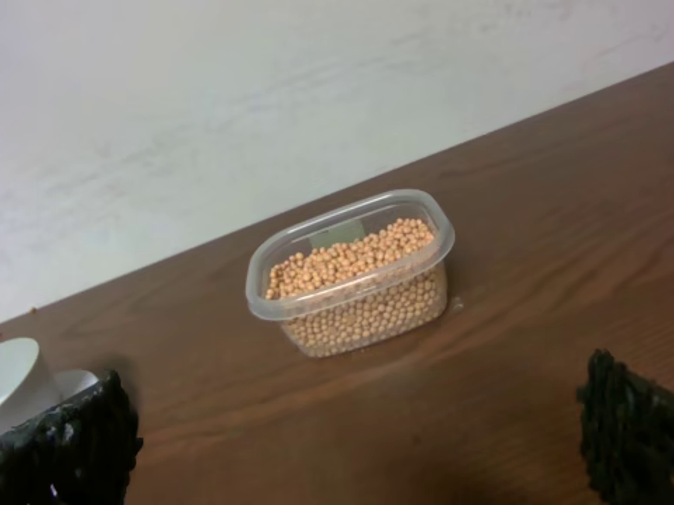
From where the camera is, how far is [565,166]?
1.559ft

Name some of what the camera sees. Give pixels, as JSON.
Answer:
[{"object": "clear plastic tub", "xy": [417, 307]}]

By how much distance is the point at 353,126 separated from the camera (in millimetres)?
588

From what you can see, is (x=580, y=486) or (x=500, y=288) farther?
(x=500, y=288)

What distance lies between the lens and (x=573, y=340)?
0.959ft

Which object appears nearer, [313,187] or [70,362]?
[70,362]

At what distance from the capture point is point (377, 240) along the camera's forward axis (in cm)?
38.5

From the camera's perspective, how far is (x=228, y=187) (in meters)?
0.60

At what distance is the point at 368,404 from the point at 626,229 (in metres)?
0.25

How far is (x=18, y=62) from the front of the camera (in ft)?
1.65

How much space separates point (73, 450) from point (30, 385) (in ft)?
1.02

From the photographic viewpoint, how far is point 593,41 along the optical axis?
582 millimetres

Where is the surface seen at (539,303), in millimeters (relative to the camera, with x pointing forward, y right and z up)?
(328, 148, -37)

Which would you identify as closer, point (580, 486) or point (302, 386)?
point (580, 486)

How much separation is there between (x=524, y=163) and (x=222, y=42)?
0.37 meters

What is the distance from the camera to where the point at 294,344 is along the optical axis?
390mm

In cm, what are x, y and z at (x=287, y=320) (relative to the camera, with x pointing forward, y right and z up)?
(32.1, -3.5, -4.8)

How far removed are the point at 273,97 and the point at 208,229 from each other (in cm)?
19.8
